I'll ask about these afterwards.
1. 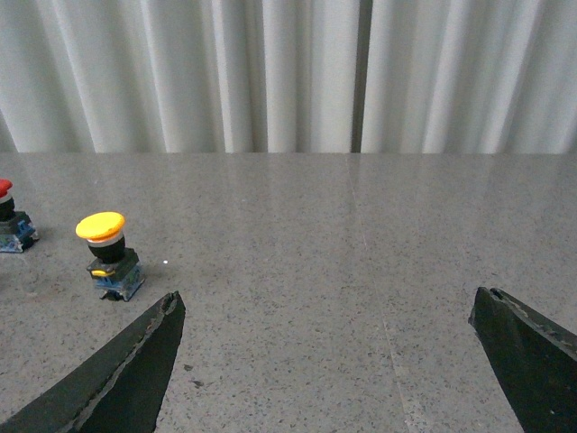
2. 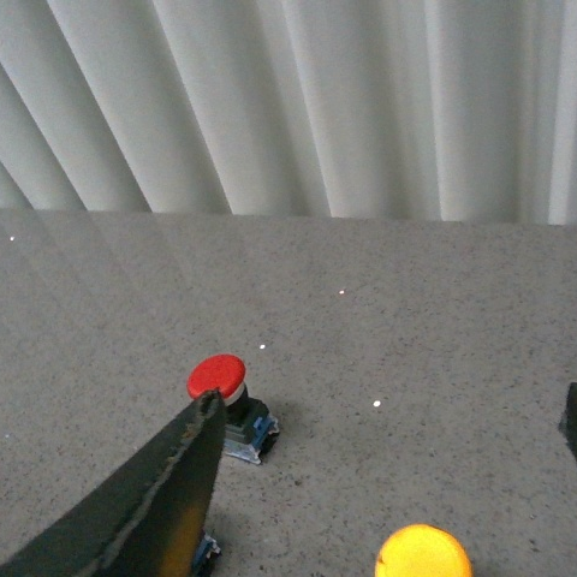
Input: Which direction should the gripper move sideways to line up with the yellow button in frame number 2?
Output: right
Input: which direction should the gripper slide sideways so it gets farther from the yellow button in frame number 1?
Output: right
